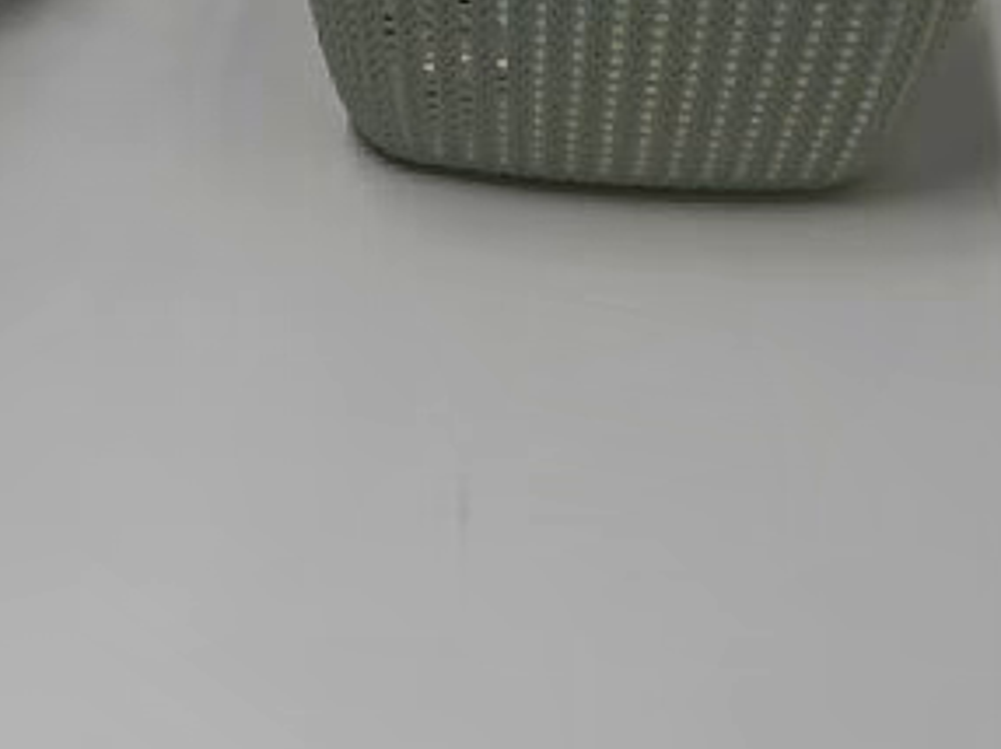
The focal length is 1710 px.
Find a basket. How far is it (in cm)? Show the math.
Pixel: (593, 19)
Opposite edges: (316, 20), (957, 20)
Size in pixels = 957 - 316 = 641 px
Actual size ≈ 18.3 cm
Depth = focal length · actual size / size in pixels = 1710 · 18.3 / 641 = 48.8 cm
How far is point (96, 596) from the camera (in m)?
0.430
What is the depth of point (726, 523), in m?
0.456
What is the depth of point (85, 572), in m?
0.434
